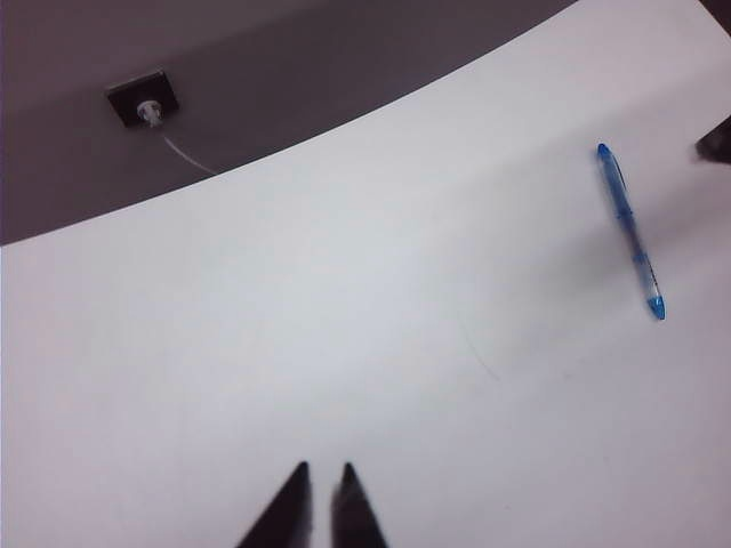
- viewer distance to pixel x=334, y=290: 0.386 metres.
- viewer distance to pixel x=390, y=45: 0.886 metres.
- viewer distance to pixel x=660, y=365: 0.386 metres.
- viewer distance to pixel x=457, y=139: 0.435 metres.
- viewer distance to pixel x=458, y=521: 0.343 metres.
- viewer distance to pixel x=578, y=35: 0.480 metres.
